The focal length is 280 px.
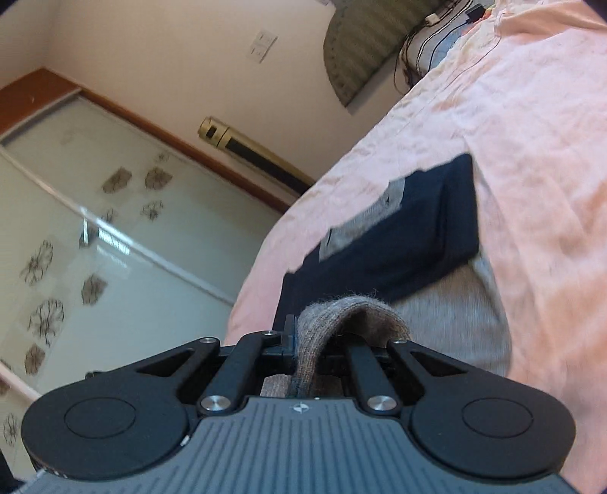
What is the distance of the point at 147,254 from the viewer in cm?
109.7

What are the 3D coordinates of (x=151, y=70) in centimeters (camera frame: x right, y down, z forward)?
(-86.2, -106.9, 122.9)

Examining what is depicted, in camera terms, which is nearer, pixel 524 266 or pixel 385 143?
pixel 524 266

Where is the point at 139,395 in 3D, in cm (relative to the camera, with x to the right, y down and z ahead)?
(-3.8, 3.3, 5.2)

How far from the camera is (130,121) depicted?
1.437 m

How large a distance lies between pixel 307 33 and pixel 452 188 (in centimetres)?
124.3

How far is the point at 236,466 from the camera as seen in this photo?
0.125ft

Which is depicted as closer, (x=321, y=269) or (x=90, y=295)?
(x=321, y=269)

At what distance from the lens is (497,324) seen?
0.167 m

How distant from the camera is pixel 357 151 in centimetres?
66.7

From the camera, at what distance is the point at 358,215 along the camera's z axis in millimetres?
483

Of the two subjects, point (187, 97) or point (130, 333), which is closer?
point (130, 333)

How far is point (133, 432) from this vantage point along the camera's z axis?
41 mm

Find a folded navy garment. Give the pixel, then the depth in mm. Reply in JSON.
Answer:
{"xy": [417, 236], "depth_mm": 281}

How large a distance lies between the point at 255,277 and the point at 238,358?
2.650 ft

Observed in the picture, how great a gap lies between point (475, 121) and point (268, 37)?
1245mm

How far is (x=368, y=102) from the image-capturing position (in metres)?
1.234

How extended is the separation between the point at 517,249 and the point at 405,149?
1.071 feet
